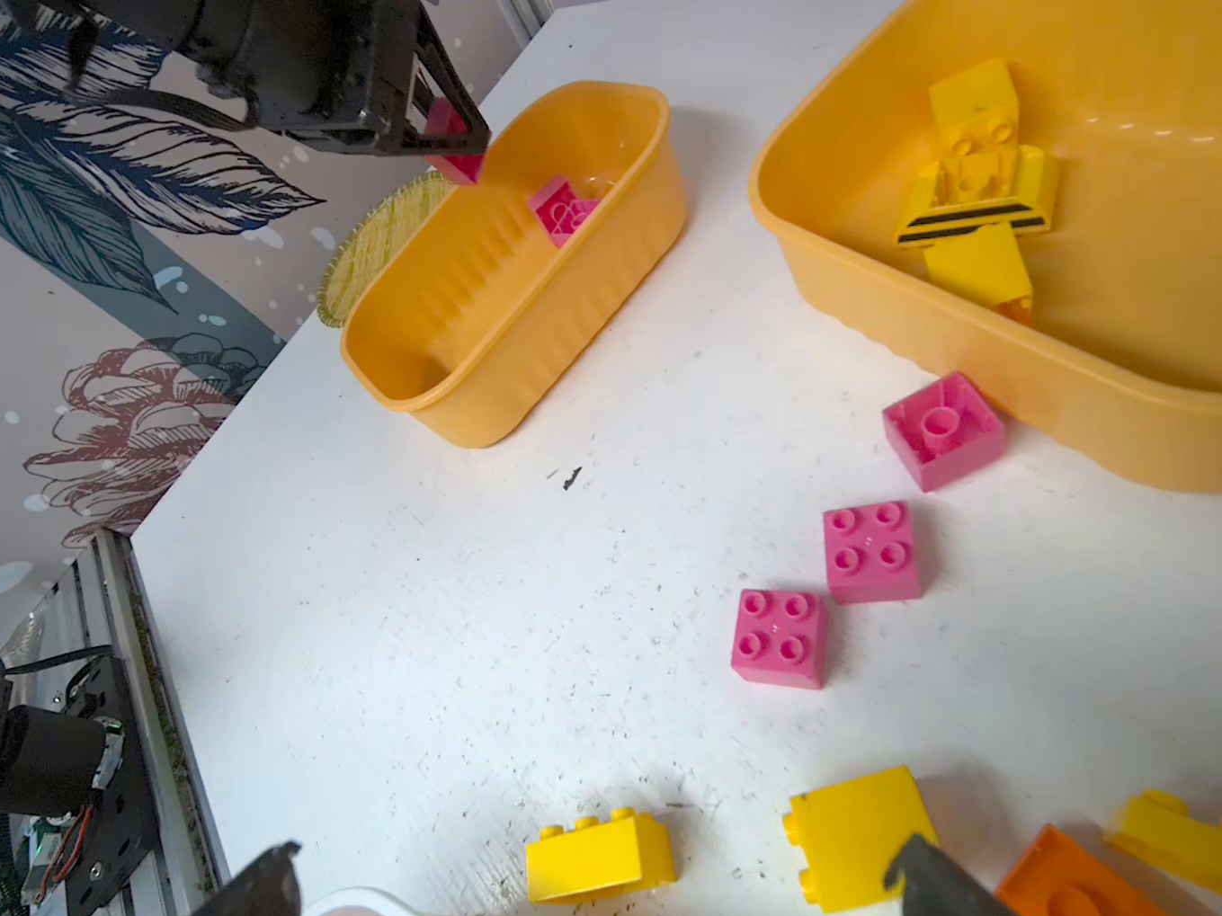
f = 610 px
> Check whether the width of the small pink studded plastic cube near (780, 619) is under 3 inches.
Yes.
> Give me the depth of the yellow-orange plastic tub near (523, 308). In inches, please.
Approximately 13.3 inches.
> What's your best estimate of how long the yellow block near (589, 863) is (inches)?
Approximately 2.1 inches.
